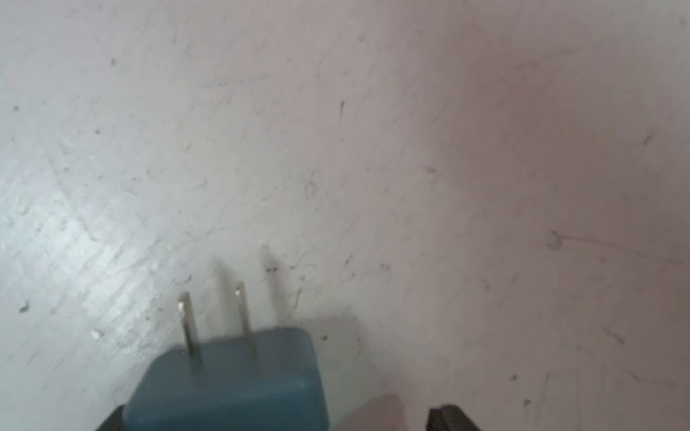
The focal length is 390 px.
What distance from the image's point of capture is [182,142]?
9.2 centimetres

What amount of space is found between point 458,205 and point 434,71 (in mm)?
33

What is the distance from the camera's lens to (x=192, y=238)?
95 mm

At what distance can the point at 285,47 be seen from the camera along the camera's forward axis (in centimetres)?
9.5

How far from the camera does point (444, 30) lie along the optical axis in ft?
0.34

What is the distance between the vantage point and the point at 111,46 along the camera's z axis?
0.09m

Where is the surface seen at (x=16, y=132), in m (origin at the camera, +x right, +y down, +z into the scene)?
(-0.078, -0.018, 0.084)

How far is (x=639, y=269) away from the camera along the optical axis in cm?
11.9

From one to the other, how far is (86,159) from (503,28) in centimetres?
10.9

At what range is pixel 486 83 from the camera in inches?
4.17

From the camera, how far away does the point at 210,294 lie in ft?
0.32

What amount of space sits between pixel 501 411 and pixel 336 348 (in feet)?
0.16

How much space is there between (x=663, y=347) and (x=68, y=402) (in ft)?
0.53

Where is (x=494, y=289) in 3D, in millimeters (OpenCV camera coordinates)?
(39, 18, 112)

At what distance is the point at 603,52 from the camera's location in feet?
0.37

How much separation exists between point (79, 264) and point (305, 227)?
0.184ft

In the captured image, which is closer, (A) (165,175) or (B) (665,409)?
(A) (165,175)

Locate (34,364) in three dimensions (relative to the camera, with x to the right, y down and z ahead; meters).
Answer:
(-0.077, 0.034, 0.090)

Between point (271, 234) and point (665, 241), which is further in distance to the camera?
point (665, 241)

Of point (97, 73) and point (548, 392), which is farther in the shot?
point (548, 392)

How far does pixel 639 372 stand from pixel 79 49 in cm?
16.8
